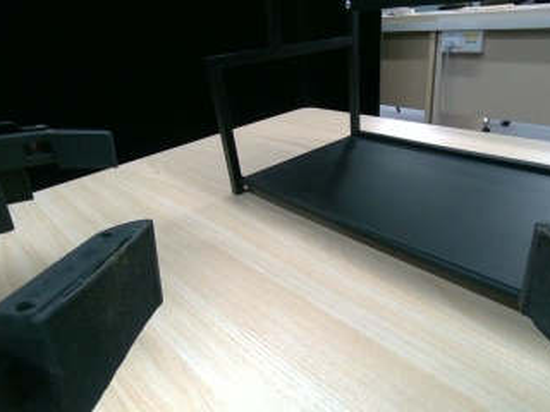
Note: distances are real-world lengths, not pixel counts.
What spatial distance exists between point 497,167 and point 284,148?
0.285 m

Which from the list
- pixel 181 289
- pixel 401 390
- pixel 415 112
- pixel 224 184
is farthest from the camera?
pixel 415 112

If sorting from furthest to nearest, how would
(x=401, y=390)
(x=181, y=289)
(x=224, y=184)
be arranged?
(x=224, y=184)
(x=181, y=289)
(x=401, y=390)

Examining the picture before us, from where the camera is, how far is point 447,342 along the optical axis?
0.220m

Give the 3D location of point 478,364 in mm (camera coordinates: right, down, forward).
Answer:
(116, 90, 203)

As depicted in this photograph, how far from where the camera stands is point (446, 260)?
0.272 meters

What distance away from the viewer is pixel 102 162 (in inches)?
10.40

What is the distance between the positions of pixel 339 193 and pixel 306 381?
210mm

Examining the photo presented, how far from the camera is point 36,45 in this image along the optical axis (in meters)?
1.113

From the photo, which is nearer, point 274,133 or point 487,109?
point 274,133

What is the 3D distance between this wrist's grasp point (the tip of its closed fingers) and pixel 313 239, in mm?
229

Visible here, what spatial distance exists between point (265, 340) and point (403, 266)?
0.405 feet

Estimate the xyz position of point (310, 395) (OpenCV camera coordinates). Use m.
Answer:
(0.019, 0.103, 0.202)

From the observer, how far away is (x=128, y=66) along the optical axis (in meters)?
1.285

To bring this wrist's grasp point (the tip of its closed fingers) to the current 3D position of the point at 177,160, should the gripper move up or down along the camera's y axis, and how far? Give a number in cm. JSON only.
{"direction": "up", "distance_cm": 7.4}

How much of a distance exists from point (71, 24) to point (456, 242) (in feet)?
4.165

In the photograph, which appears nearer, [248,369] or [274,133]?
[248,369]

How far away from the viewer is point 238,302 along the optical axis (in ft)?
0.901

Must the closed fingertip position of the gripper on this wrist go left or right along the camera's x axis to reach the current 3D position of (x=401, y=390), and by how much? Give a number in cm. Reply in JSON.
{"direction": "right", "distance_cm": 5.1}

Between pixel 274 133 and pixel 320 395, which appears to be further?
pixel 274 133

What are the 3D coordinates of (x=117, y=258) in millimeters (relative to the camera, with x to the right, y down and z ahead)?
(-32, 11, 79)

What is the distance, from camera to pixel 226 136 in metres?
0.393

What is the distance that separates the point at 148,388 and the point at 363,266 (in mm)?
171

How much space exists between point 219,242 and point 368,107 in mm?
1411

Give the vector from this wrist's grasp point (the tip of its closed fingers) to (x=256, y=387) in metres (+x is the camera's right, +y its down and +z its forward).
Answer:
(-0.027, 0.095, 0.099)

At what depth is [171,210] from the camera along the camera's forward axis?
0.421 m

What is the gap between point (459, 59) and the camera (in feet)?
5.066
